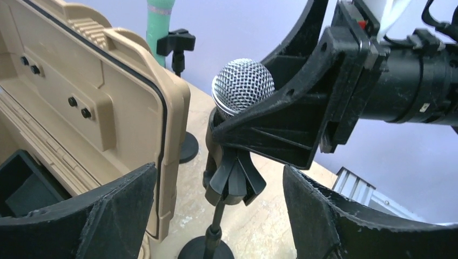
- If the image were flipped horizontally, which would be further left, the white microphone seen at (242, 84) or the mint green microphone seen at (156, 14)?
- the white microphone
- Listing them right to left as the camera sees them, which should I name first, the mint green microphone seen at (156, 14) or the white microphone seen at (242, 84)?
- the white microphone
